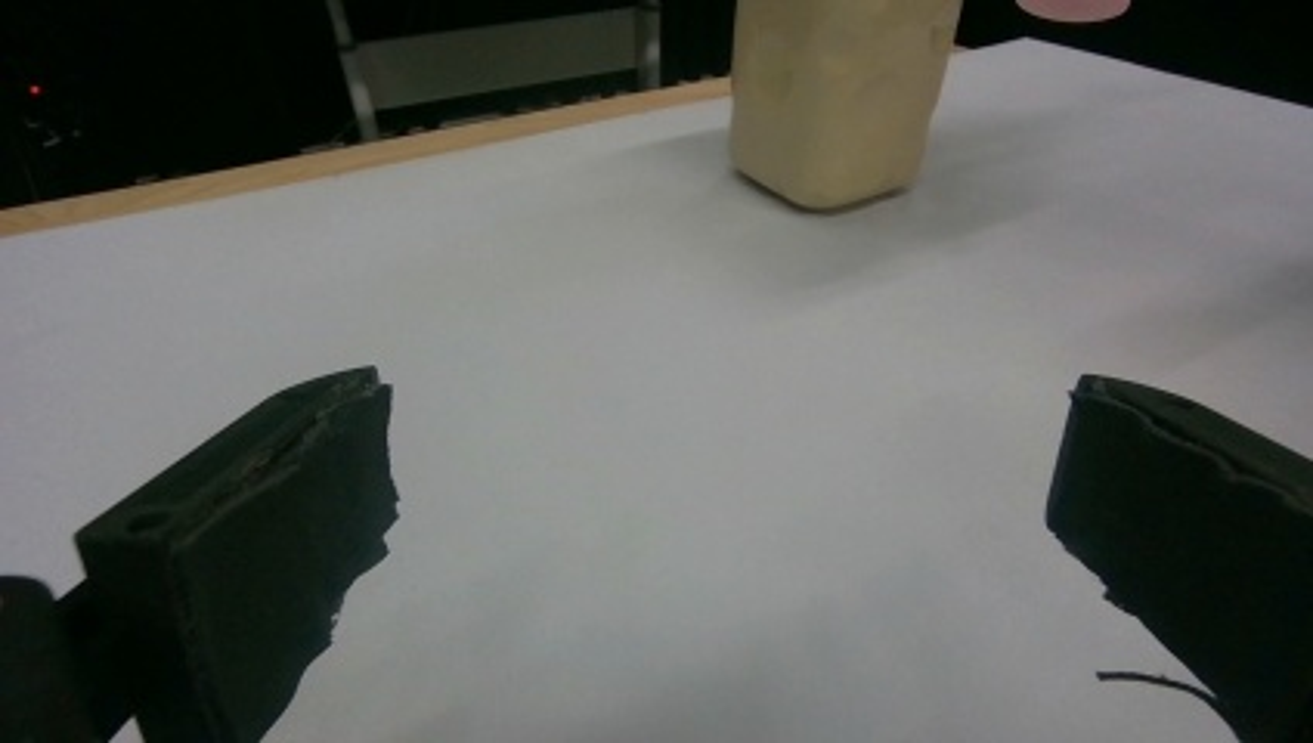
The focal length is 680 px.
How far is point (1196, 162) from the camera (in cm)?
39.0
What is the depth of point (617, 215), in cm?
33.7
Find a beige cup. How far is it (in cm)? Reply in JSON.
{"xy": [840, 60], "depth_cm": 28.6}
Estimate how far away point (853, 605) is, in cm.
17.2
